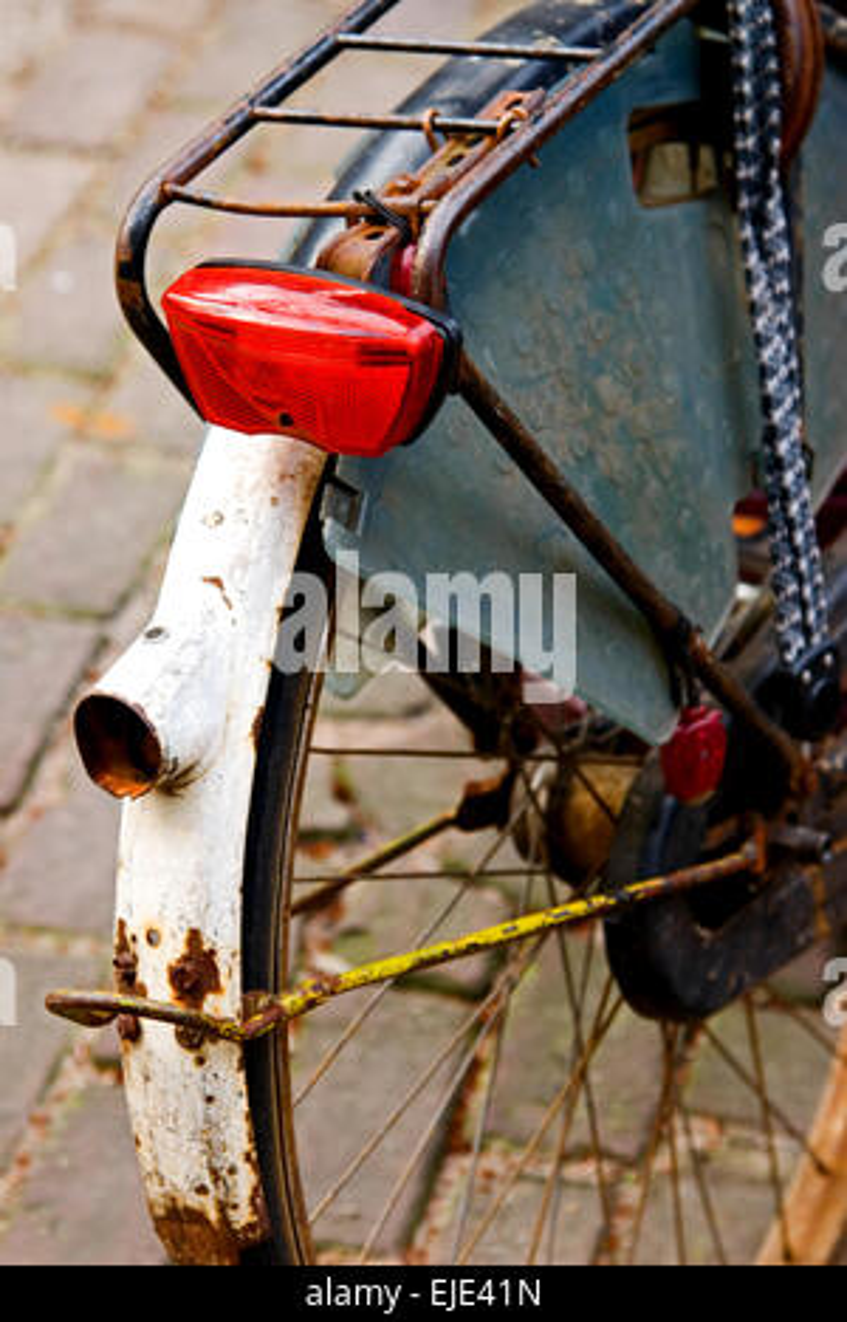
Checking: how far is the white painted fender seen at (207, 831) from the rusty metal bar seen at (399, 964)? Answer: about 3.4 in
